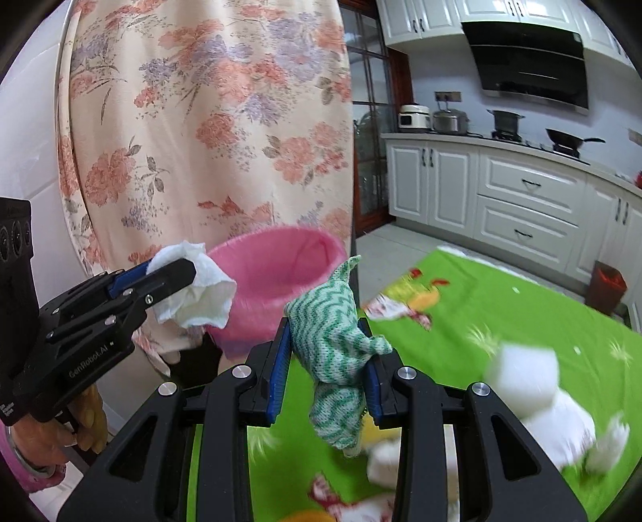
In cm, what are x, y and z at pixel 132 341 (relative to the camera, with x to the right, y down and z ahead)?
(-9.6, 3.8, 9.3)

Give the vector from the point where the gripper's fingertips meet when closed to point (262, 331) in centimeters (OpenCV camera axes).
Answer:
(-6.3, 3.2, 11.7)

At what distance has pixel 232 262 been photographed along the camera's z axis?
433mm

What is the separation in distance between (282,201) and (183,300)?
0.42m

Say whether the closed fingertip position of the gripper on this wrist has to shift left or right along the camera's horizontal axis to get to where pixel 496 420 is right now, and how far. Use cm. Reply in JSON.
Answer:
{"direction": "right", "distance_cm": 5.1}

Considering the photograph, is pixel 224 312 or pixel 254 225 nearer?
pixel 224 312

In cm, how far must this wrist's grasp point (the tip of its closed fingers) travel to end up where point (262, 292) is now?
38.3

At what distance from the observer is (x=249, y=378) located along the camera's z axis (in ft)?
0.24

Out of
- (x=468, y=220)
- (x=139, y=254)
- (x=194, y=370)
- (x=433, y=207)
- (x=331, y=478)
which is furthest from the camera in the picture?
(x=433, y=207)

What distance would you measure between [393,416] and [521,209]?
1.64 meters

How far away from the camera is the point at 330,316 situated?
0.329 ft

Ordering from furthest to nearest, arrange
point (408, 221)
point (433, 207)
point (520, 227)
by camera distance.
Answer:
point (408, 221)
point (433, 207)
point (520, 227)

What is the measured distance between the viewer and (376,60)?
1.61 meters

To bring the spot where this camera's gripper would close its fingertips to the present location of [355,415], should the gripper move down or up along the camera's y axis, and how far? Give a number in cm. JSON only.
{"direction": "down", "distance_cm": 2.3}

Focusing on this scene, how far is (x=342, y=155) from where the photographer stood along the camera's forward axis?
0.60 m

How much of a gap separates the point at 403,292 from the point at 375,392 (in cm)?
30.0

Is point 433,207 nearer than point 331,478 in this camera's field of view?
No

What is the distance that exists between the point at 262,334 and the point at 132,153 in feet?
1.23

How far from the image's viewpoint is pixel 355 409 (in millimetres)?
85

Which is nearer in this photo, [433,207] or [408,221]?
[433,207]

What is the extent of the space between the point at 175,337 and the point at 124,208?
28.2 cm

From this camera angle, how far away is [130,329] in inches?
3.69

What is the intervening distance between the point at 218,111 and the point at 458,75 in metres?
2.11

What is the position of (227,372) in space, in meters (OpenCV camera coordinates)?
(-0.033, 0.037, 0.076)

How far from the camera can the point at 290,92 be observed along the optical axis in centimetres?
45.5

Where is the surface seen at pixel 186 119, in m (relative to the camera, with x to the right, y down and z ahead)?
(-0.259, -0.278, 0.359)

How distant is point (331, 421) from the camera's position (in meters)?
0.08
